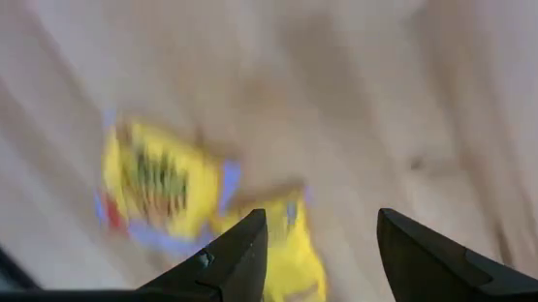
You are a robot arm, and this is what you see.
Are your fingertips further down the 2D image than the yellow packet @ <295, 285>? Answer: no
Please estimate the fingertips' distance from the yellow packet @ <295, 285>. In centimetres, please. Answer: 9.5 centimetres
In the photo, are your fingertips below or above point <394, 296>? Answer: above
